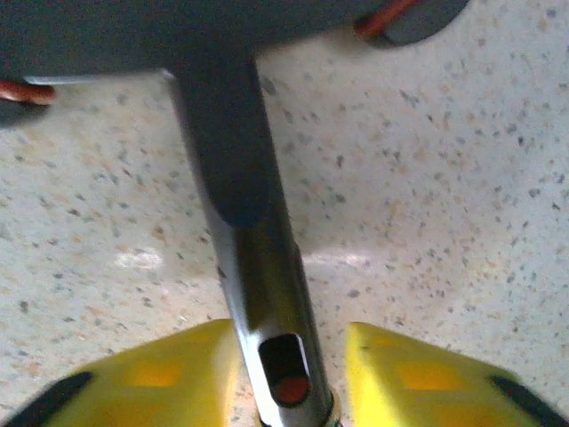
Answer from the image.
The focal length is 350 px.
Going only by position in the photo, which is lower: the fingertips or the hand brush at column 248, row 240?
The fingertips
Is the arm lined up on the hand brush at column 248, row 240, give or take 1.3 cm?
Nope
